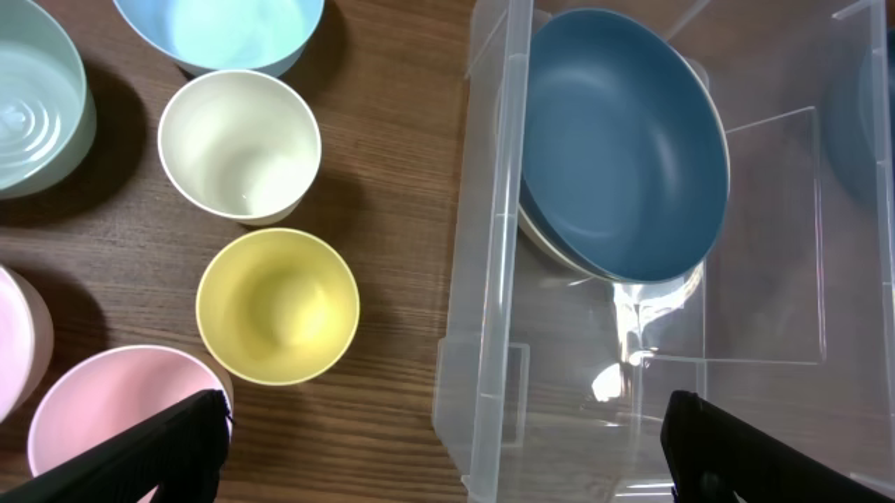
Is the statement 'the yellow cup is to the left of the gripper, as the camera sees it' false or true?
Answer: true
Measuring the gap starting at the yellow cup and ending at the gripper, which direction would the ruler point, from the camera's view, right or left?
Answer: right
